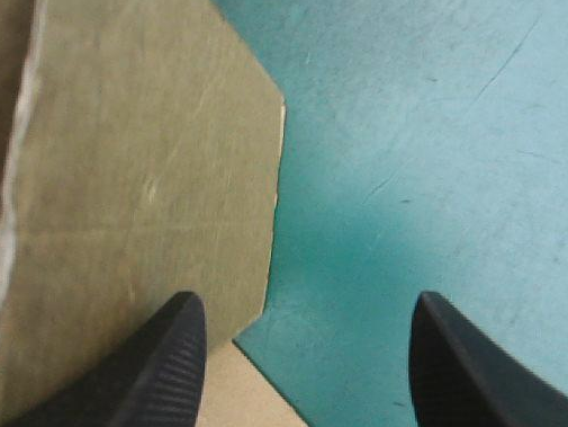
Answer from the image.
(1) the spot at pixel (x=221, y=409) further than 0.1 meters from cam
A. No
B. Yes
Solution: B. Yes
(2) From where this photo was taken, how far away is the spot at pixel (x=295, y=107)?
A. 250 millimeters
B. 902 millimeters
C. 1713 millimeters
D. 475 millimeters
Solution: A. 250 millimeters
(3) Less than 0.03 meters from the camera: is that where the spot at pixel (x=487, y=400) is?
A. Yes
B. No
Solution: B. No
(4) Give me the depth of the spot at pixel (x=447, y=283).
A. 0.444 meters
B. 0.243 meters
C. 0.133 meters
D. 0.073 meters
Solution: B. 0.243 meters
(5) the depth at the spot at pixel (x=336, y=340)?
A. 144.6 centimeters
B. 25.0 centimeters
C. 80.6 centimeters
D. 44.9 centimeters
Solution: B. 25.0 centimeters
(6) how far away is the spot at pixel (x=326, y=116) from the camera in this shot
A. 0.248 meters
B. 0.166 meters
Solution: A. 0.248 meters
